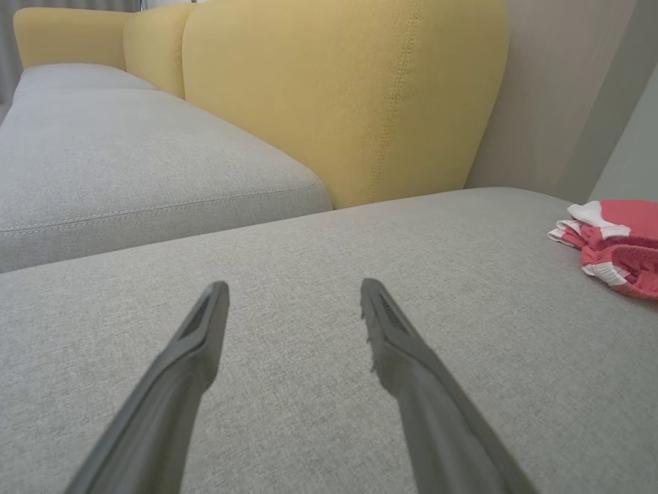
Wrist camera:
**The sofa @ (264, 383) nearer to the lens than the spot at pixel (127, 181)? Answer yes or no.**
yes

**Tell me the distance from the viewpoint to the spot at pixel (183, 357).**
roughly 7.2 cm

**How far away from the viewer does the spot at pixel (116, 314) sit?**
roughly 19.7 cm

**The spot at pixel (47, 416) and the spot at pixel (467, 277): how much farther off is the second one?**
roughly 15.1 cm

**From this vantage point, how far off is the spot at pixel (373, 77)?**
roughly 56.6 cm

